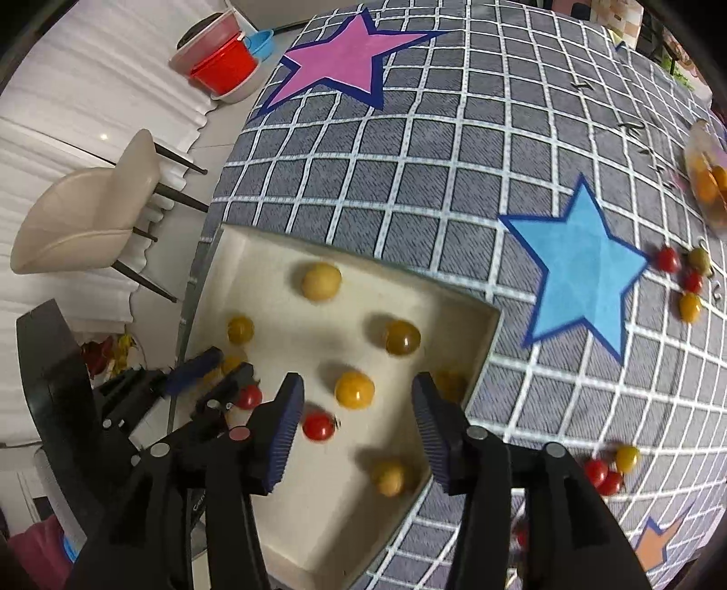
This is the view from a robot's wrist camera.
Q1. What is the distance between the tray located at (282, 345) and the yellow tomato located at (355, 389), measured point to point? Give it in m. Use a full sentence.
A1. In the real scene, the tray located at (282, 345) and the yellow tomato located at (355, 389) are separated by 0.072 m, point to point.

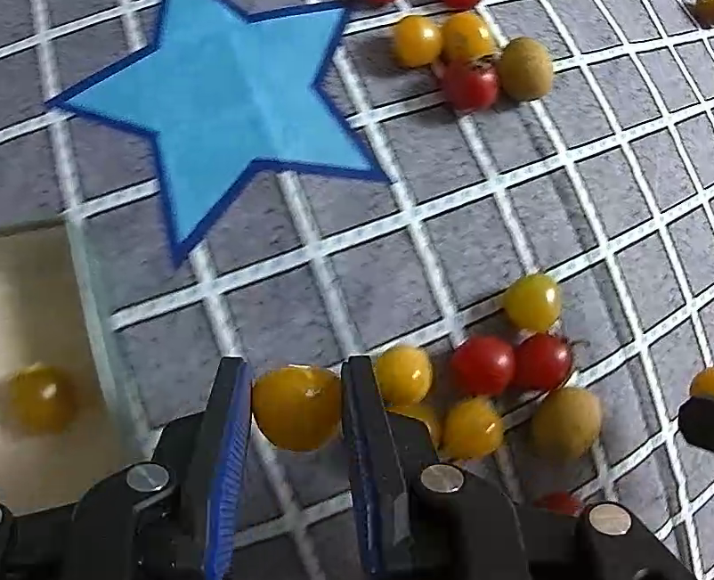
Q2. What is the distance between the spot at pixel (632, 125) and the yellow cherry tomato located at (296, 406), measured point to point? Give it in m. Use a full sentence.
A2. In the real scene, the spot at pixel (632, 125) and the yellow cherry tomato located at (296, 406) are separated by 0.216 m, point to point.

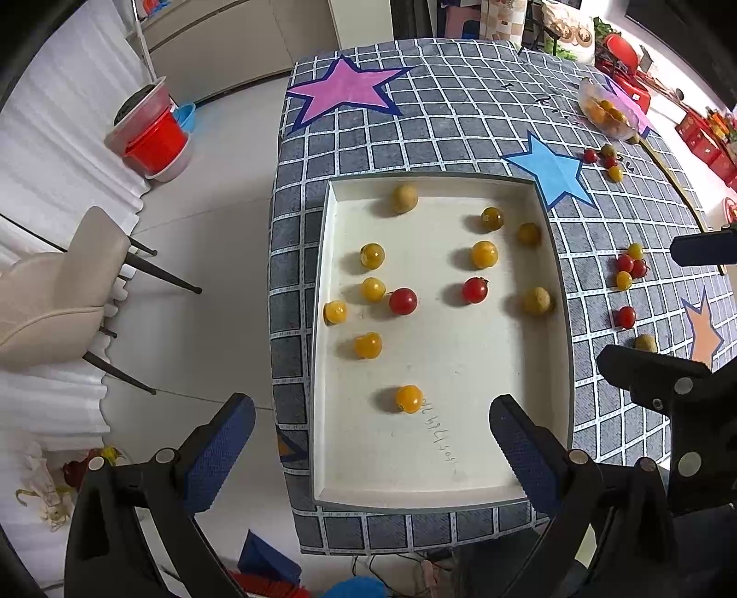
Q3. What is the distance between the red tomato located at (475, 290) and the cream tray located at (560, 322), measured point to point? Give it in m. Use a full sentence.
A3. In the real scene, the red tomato located at (475, 290) and the cream tray located at (560, 322) are separated by 0.083 m, point to point.

